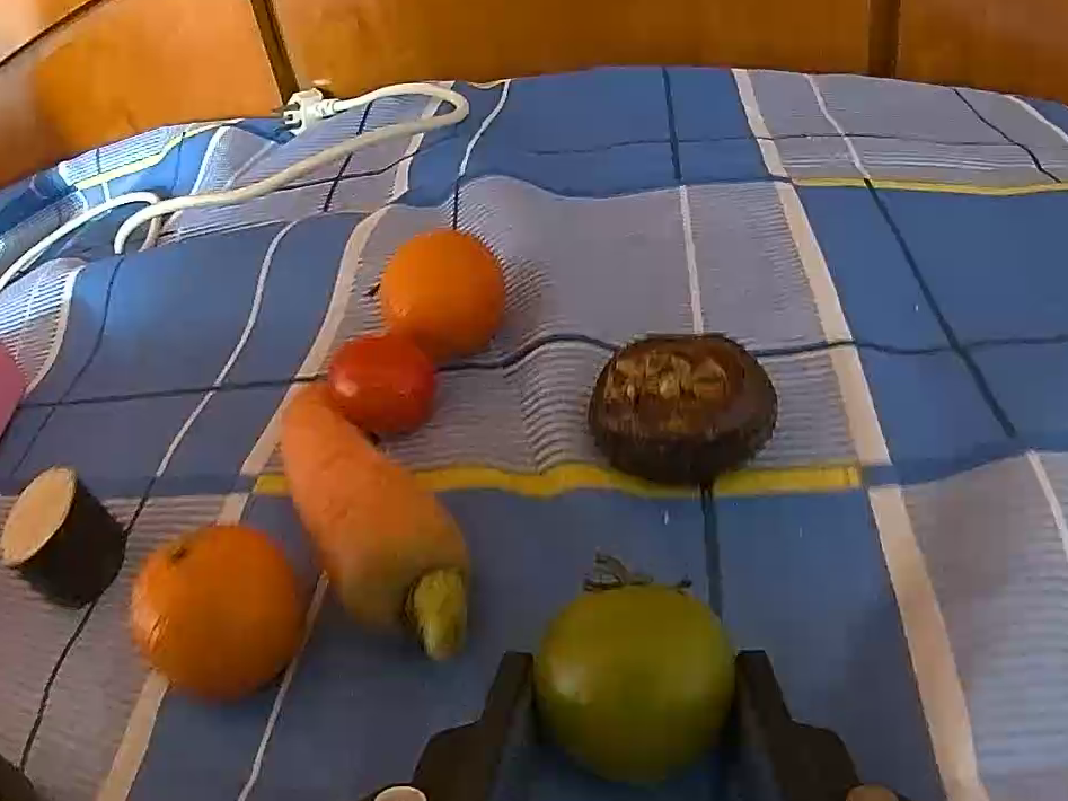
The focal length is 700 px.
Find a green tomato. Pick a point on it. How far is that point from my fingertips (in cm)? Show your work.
Where the fingertips would meet: pixel (639, 676), depth ≈ 12.9 cm
Green tomato: pixel (634, 681), depth ≈ 10.5 cm
Forward = object depth - fingertip depth = 10.5 - 12.9 = -2.4 cm
Right of the fingertips ≈ -0.1 cm
Down from the fingertips ≈ -0.6 cm
Straight-line distance = sqrt(forward^2 + right^2 + down^2) = sqrt((-2.4)^2 + (-0.1)^2 + (-0.6)^2) = 2.5 cm
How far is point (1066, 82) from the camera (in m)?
0.348
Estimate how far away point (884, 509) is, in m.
0.151
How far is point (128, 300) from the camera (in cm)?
24.3
